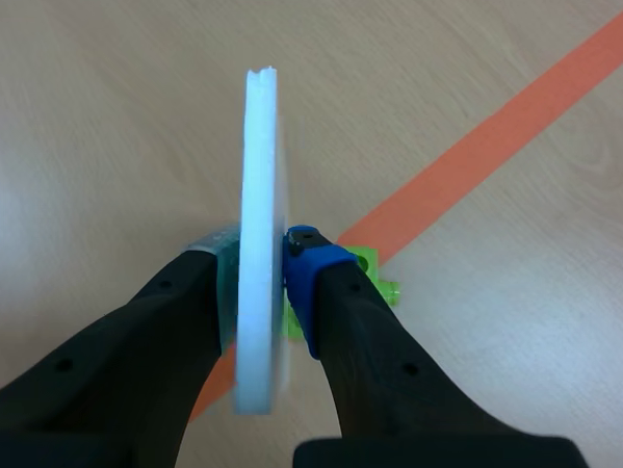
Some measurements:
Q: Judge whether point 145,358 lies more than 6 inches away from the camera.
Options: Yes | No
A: No
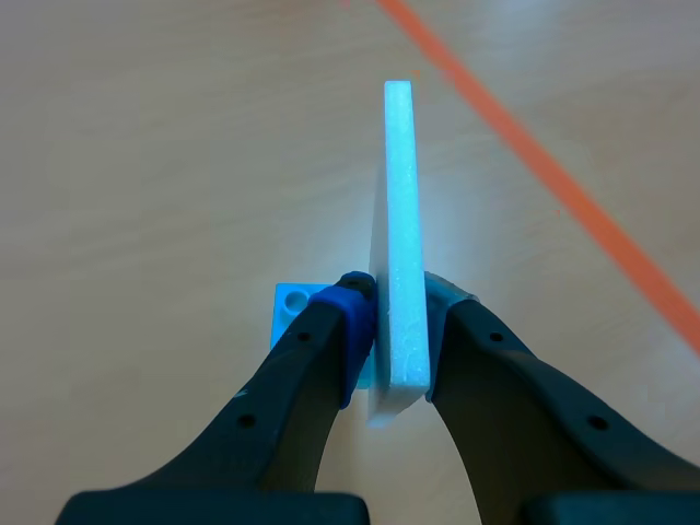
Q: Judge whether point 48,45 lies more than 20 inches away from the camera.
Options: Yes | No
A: No
